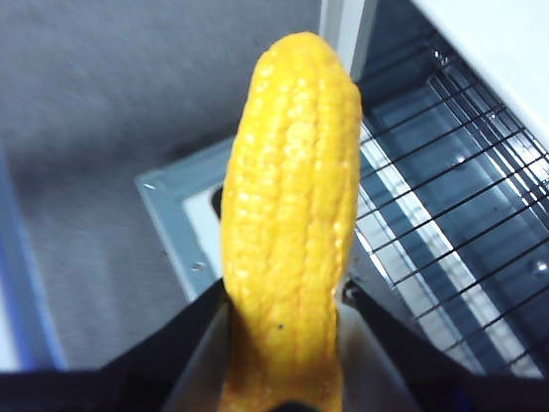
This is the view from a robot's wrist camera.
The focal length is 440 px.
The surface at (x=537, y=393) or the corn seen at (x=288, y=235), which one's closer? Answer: surface at (x=537, y=393)
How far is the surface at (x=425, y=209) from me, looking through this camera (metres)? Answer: 0.355
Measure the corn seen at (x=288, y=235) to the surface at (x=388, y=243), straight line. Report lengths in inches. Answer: 10.0
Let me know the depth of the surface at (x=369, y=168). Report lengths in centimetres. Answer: 36.9
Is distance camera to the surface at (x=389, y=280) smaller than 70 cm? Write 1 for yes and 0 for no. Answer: 1
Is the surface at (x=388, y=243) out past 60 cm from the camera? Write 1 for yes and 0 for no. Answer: 0
